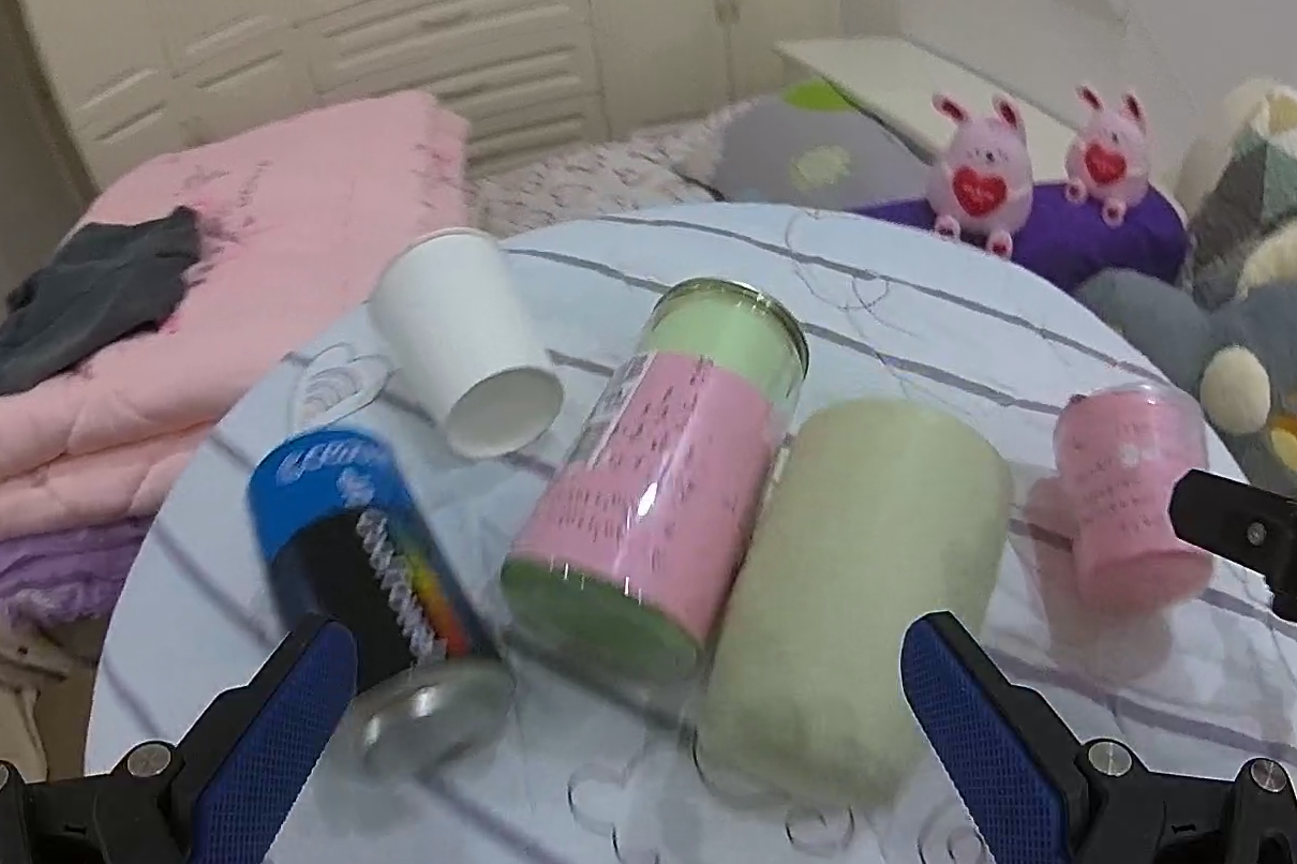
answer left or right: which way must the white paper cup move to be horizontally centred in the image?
right

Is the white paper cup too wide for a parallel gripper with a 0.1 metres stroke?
Nope.

